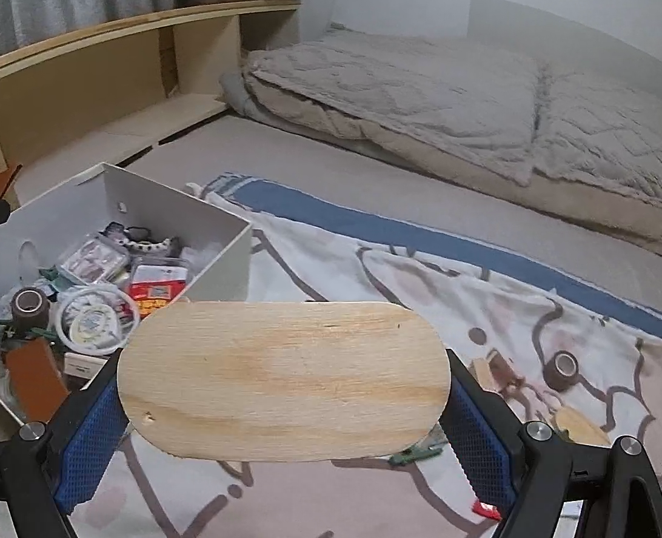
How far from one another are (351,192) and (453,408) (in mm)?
612

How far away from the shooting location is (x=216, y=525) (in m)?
0.24

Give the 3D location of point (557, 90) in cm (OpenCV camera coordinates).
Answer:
(56.1, -41.2, 70.7)

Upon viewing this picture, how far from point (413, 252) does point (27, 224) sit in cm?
50.4

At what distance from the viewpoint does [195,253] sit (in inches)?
17.66

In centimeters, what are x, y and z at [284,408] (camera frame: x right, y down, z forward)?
(-1.1, 3.5, 9.0)

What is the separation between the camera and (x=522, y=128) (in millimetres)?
693

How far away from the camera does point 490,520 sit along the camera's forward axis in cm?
25.7

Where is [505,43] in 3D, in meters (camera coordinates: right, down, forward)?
(0.523, -0.625, 0.846)

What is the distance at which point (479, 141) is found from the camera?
71.0 cm

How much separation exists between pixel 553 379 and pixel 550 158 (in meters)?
0.52

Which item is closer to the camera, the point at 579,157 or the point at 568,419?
the point at 568,419

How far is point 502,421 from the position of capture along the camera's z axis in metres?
0.08

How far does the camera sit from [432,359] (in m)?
0.10

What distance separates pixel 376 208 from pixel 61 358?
53.0cm

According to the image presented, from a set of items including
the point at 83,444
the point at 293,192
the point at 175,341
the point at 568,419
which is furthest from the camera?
the point at 293,192

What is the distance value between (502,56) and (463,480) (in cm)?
93.7

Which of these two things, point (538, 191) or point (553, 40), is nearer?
point (538, 191)

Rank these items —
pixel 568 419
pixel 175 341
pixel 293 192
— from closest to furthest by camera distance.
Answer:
pixel 175 341 < pixel 568 419 < pixel 293 192

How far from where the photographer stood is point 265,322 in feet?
0.31

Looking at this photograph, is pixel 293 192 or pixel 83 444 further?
pixel 293 192

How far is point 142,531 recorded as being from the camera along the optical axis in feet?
0.74

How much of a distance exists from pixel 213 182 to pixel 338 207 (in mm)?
236
